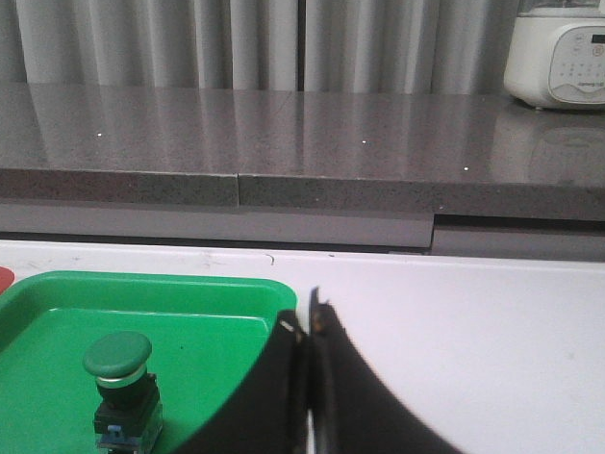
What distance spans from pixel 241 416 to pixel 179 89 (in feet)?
3.60

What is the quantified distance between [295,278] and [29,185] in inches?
12.86

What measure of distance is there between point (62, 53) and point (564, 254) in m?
1.14

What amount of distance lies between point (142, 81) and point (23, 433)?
99.2 centimetres

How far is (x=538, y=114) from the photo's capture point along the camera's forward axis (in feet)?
2.84

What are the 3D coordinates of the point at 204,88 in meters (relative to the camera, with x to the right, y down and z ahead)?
(-0.228, -0.321, 1.095)

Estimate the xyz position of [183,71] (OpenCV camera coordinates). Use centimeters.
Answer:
(-28.6, -37.2, 112.8)

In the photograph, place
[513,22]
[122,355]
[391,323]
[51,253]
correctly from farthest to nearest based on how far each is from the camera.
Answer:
[513,22] → [51,253] → [391,323] → [122,355]

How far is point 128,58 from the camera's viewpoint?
1.13 m

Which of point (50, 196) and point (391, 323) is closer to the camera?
point (391, 323)

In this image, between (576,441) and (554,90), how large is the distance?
0.70 m

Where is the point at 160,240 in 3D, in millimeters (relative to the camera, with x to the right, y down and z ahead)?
(-175, 17, 583)

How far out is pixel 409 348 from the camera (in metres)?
0.41

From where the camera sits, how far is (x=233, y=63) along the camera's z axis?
1.10 m

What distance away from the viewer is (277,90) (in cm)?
108.6

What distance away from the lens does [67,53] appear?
113.6 cm

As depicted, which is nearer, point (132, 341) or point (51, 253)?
point (132, 341)

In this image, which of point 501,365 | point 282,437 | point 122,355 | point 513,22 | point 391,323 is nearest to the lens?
point 282,437

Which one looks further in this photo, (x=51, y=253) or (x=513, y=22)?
(x=513, y=22)

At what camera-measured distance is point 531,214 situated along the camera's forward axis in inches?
20.48

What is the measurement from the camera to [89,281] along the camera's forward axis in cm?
44.4

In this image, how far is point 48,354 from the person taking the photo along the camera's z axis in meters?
0.39

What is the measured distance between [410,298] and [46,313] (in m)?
0.34
